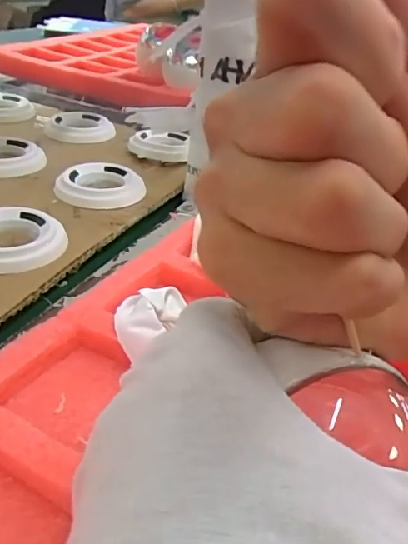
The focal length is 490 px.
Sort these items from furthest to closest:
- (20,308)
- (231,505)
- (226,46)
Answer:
1. (226,46)
2. (20,308)
3. (231,505)

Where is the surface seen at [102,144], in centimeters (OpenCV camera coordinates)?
(-10.3, -12.8, 49.9)

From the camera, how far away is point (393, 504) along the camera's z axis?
96 millimetres

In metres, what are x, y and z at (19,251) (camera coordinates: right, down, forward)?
(-0.113, -0.012, 0.297)

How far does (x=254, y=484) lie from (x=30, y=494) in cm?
10.9

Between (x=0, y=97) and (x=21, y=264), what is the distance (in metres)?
0.34

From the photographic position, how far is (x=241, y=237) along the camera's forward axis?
0.406ft

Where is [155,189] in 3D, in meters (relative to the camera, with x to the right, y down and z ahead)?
(-0.042, -0.070, 0.418)

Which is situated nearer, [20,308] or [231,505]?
[231,505]

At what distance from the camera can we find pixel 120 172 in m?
0.42

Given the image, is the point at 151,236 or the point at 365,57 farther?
the point at 151,236

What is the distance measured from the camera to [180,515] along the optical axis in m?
0.08

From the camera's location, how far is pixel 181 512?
0.274ft

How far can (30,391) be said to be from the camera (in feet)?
0.67

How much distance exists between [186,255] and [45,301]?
0.09 metres

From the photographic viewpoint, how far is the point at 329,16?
0.321 ft

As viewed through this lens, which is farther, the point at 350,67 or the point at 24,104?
the point at 24,104

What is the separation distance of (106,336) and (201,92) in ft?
0.77

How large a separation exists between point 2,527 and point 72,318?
0.10 m

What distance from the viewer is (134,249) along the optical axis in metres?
0.35

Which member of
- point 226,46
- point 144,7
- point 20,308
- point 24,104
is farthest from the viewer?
point 144,7

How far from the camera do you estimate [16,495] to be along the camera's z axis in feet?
0.54

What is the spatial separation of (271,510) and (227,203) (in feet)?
0.24
